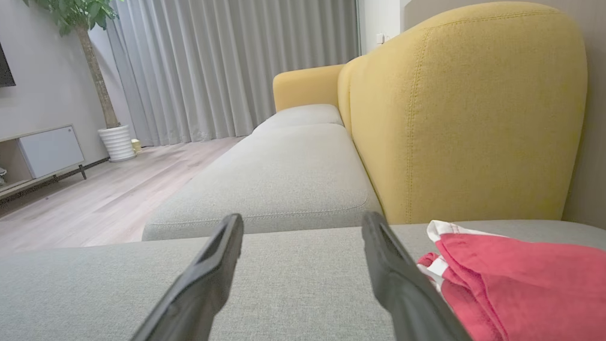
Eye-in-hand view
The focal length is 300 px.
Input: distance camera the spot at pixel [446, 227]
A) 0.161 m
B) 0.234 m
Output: B
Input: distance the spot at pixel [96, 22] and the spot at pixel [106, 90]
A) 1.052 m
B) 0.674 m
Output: B
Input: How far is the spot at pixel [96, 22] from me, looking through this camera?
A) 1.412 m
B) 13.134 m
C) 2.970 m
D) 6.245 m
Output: C
